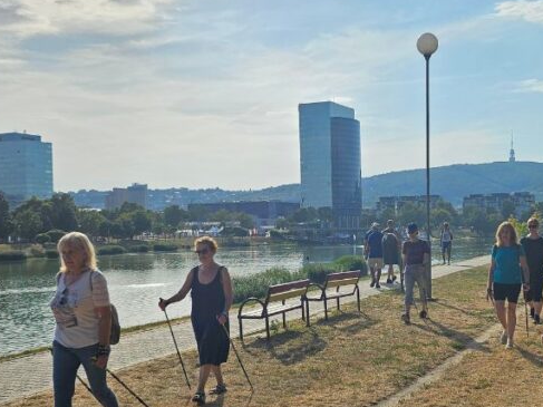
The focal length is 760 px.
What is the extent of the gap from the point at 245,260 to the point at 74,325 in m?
60.9

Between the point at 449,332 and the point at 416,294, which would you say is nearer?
the point at 449,332

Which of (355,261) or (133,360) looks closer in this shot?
(133,360)

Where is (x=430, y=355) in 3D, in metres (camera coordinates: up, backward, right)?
(-2.13, -10.38, 2.23)

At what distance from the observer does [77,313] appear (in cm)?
627

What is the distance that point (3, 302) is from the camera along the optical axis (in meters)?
30.8

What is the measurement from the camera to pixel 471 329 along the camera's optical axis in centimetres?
1282

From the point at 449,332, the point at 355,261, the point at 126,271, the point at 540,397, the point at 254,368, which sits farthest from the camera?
the point at 126,271

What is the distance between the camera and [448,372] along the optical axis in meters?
9.04

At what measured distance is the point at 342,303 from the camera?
17.9 metres

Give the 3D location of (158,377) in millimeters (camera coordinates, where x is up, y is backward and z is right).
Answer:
(-2227, -9835, -1423)

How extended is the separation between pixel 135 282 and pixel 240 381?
3268 cm

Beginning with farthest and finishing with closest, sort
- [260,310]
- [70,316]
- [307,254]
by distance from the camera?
[307,254] > [260,310] > [70,316]

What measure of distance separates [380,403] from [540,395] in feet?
5.43

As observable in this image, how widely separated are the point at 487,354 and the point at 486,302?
6826 mm

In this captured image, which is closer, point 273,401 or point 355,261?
point 273,401

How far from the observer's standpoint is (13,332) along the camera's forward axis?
2093 centimetres

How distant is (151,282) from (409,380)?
1291 inches

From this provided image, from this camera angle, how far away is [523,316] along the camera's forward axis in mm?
14261

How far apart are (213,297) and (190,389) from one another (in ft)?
4.42

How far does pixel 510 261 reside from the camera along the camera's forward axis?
1069 centimetres

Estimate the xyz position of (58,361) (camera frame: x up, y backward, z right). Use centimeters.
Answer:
(-129, -635, -171)

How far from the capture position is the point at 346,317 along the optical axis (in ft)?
50.5
